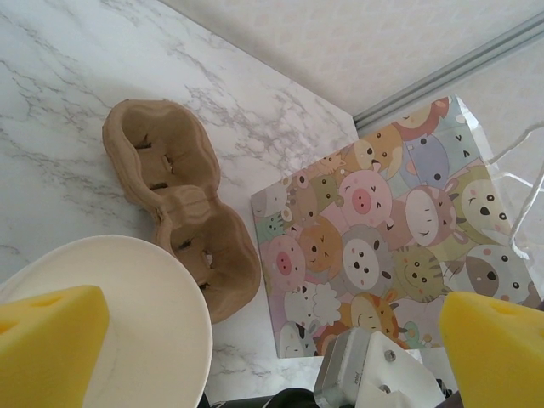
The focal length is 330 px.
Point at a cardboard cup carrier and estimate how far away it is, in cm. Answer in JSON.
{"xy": [178, 212], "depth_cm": 29.7}
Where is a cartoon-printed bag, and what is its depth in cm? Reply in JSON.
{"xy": [382, 246], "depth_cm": 32.1}
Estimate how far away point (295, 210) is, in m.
0.40
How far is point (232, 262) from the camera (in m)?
0.34
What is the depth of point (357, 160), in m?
0.35
